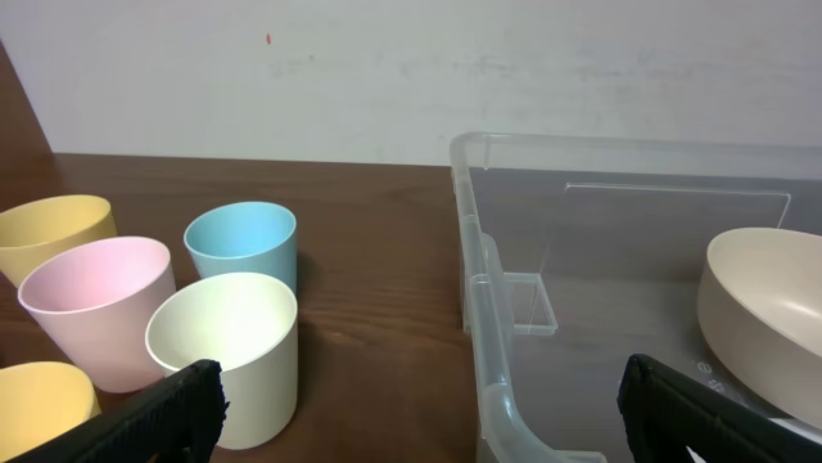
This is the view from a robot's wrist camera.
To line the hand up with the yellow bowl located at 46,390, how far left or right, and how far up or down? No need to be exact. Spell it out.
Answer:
seven inches to the left, three inches down
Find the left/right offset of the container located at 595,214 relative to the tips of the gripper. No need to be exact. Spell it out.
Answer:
six inches to the right
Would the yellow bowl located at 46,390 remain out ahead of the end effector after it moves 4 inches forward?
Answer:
nope
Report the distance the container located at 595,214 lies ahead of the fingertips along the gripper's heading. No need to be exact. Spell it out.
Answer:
ten inches
